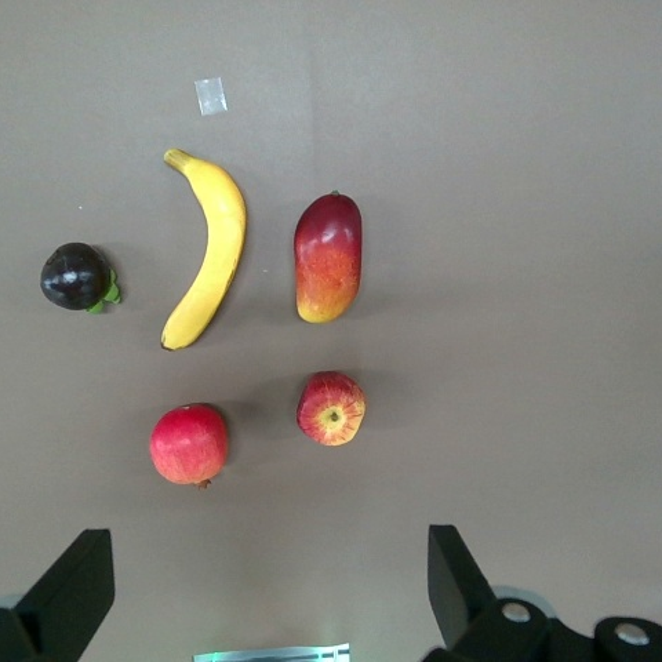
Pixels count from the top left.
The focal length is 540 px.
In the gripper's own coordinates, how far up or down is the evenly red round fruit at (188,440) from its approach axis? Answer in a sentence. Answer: The gripper's vertical error to the evenly red round fruit at (188,440), expressed in its own frame, is 6.8 cm down.
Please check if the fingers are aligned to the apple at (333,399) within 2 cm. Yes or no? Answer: No.
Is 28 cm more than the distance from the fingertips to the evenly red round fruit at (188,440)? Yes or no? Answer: No.
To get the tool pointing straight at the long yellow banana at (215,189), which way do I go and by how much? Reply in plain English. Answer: Needs 7.4 cm to the left and 16.7 cm up to point at the long yellow banana at (215,189).
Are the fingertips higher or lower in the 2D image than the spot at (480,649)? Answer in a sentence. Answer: In the 2D image, the fingertips appear higher than the spot at (480,649).
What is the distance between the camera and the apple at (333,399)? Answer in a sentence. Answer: I'd say 51.5 cm.
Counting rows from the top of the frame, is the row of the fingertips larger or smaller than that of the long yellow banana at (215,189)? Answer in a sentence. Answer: The row number is larger for the fingertips.
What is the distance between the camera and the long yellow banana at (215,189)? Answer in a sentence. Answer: That's 48.6 cm.
